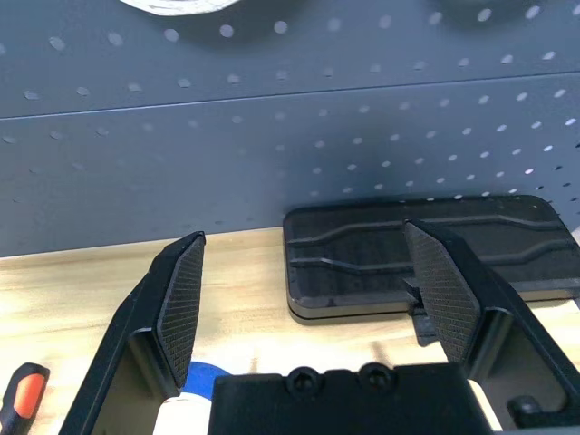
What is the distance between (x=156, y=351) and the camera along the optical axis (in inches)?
3.42

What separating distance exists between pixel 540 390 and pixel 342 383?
0.128ft

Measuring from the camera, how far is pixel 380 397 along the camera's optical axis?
6.0 cm

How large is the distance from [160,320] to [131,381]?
0.048ft

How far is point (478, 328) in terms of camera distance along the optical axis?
0.264 feet

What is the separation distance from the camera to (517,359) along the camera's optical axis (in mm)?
74

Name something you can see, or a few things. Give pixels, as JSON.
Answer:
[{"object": "blue ring", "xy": [204, 375]}, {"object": "flat black box", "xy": [362, 245]}]

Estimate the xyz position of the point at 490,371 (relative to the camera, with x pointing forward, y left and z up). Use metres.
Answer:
(0.084, -0.049, -0.036)

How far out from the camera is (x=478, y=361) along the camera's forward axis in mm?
84

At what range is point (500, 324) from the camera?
3.07 inches

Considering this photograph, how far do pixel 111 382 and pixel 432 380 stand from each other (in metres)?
0.062

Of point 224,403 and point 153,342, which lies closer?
point 224,403

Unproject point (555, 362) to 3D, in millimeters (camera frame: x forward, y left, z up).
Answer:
(65, -50, -27)

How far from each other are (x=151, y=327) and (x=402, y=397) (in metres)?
0.057

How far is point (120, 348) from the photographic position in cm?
7.9

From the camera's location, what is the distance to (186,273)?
111 mm
